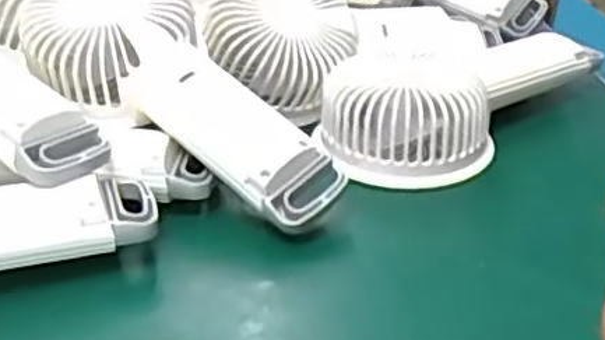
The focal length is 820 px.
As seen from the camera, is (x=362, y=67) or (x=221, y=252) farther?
(x=362, y=67)

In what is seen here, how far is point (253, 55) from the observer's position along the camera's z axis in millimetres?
409

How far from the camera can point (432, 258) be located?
0.335 m

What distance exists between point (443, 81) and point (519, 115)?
66 millimetres

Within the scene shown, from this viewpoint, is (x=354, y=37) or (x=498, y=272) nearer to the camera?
(x=498, y=272)

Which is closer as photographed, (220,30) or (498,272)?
(498,272)

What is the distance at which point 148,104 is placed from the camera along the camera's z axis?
37.0 cm

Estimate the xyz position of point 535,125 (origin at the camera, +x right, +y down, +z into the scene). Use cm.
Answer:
(12.7, -2.4, 44.2)

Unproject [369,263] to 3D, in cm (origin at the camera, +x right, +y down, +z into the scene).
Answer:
(2.7, 3.8, 33.6)

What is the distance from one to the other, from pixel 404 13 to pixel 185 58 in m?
0.177

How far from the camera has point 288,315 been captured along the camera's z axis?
0.306 metres

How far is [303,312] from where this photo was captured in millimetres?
309

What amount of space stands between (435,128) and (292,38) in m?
0.087

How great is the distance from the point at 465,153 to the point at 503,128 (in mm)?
55

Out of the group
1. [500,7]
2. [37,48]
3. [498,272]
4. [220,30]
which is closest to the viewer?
[498,272]

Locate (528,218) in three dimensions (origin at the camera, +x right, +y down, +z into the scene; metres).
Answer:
(0.097, 0.021, 0.352)

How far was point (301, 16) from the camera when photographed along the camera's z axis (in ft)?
1.380

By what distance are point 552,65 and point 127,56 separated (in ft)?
0.734

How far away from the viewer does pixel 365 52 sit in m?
0.426

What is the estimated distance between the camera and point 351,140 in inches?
15.17

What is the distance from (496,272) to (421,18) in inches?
8.40

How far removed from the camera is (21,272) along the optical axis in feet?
1.044

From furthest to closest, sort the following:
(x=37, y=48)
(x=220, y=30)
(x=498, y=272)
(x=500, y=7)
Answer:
(x=500, y=7), (x=220, y=30), (x=37, y=48), (x=498, y=272)
